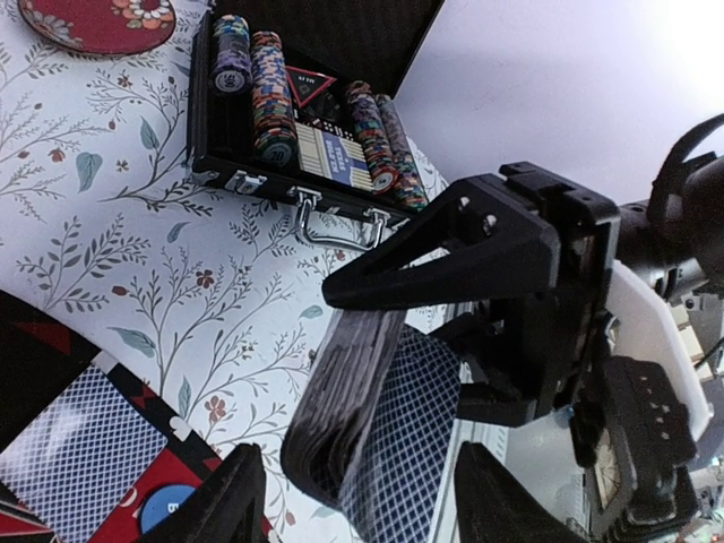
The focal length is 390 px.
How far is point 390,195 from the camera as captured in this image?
43.6cm

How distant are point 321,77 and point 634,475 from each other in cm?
43.8

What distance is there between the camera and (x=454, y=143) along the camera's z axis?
2.103 feet

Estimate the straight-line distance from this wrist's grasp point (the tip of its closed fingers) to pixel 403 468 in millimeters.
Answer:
12

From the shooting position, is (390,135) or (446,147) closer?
(390,135)

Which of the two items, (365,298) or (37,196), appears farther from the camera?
(37,196)

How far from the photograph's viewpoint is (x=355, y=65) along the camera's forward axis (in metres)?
0.468

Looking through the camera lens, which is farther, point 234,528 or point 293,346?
point 293,346

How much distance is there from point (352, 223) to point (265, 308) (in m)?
0.151

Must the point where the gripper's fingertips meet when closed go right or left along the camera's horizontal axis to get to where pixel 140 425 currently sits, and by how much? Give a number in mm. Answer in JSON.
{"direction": "left", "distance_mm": 121}

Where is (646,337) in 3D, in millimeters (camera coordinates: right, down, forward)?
(94, 23, 101)

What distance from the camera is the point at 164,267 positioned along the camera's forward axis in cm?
23.1

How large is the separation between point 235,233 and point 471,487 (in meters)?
0.251

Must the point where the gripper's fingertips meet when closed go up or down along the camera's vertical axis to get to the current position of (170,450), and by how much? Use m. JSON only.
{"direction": "down", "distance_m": 0.053}

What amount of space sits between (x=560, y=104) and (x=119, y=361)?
2.225ft

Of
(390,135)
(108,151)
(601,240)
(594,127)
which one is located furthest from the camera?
(594,127)

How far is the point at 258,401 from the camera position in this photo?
24.3cm

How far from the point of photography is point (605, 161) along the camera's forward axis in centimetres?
58.9

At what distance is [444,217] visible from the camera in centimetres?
15.4

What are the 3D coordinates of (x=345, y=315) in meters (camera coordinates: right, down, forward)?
(-0.005, 0.016, 0.130)

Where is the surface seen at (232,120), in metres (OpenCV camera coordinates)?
(-0.113, -0.130, 0.313)

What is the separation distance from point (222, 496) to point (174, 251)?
20.9cm

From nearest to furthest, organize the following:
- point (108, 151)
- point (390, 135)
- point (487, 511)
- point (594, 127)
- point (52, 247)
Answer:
point (487, 511) → point (52, 247) → point (108, 151) → point (390, 135) → point (594, 127)

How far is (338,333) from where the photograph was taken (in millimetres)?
120

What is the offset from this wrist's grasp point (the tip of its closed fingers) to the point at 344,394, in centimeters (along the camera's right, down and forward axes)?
(-0.4, -1.9, 0.1)

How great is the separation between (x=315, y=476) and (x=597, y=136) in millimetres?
700

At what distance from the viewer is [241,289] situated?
0.883ft
